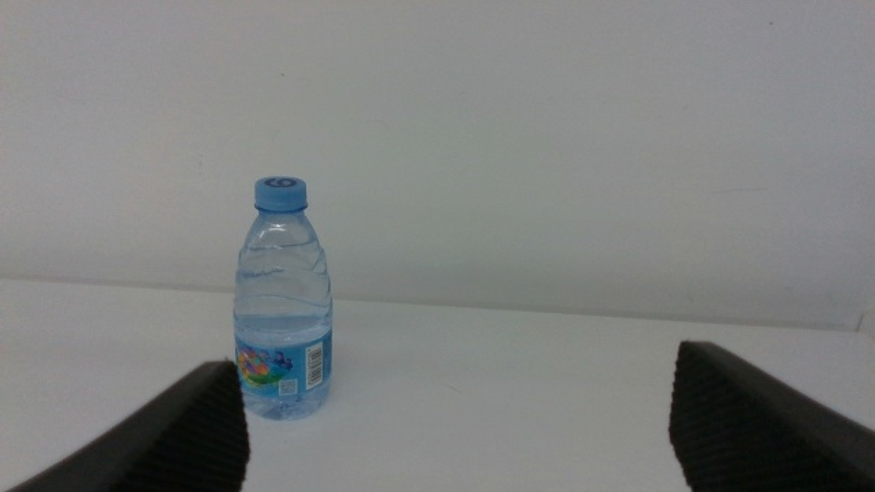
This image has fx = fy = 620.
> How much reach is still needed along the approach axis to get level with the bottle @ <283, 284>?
277 mm
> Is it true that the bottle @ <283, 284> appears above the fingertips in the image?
yes
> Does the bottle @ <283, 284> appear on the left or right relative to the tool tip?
left
